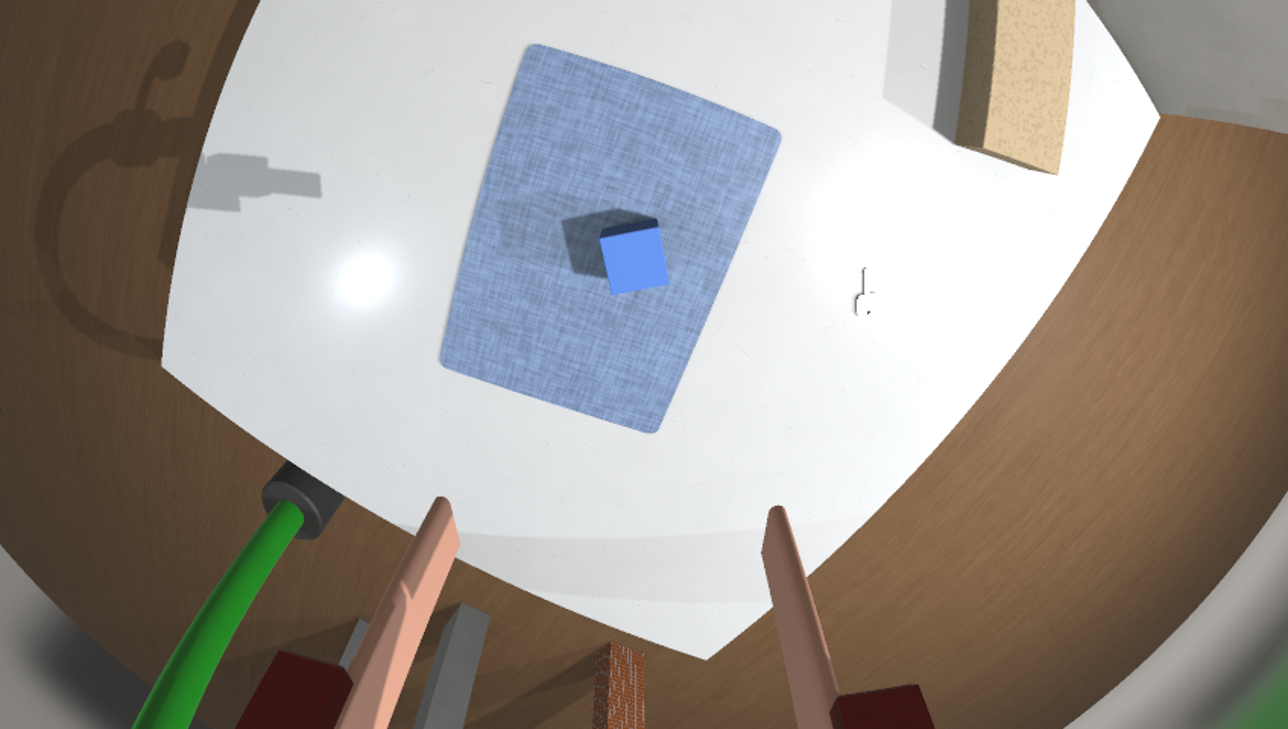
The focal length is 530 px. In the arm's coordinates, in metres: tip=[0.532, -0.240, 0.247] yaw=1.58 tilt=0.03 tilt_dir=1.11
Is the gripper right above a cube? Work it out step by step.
Cube: pixel (634, 257)
Where the gripper would land: (627, 258)
Gap right in the image: about 0.004 m
Gap up in the image: about 0.001 m
Image right, in the arm's axes = (cos(yaw), sin(yaw)) = (cos(1.58), sin(1.58)) = (-0.009, 1.000)
Image up, in the arm's axes = (-sin(yaw), cos(yaw)) = (-1.000, -0.009)
Move = gap right * image right + gap up * image up = 0.004 * (-0.009, 1.000) + 0.001 * (-1.000, -0.009) = (-0.001, 0.004) m
Goal = tip + move = (0.532, -0.240) + (-0.001, 0.004) = (0.531, -0.236) m
Length of the move = sqrt((-0.001)^2 + 0.004^2) = 0.004 m
Lined up (within 0.02 m)? 0.004 < 0.02, so yes
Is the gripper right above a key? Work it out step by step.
Key: pixel (868, 298)
Where the gripper would land: (627, 258)
Gap right in the image: about 0.210 m
Gap up in the image: about -0.040 m
Image right, in the arm's axes = (cos(yaw), sin(yaw)) = (cos(1.58), sin(1.58)) = (-0.009, 1.000)
Image up, in the arm's axes = (-sin(yaw), cos(yaw)) = (-1.000, -0.009)
Move = gap right * image right + gap up * image up = 0.210 * (-0.009, 1.000) + (-0.040) * (-1.000, -0.009) = (0.038, 0.210) m
Goal = tip + move = (0.532, -0.240) + (0.038, 0.210) = (0.570, -0.030) m
Length of the move = sqrt(0.038^2 + 0.210^2) = 0.213 m
Lined up (within 0.02 m)? 0.213 >= 0.02, so no
